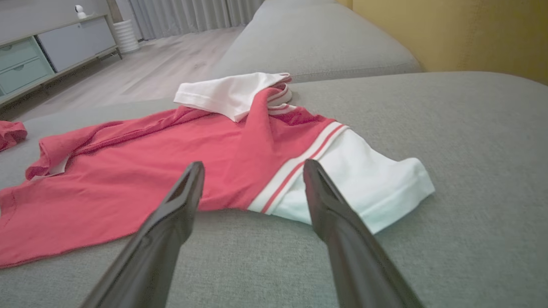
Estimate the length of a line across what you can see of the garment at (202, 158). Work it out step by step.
Physical span ≈ 37.4 cm
Endpoints: (1, 190), (336, 137)
Span in the image = √((336 - 1)² + (190 - 137)²) = 339 px
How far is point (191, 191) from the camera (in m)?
0.089
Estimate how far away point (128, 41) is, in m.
3.074
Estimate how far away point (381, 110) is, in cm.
30.5
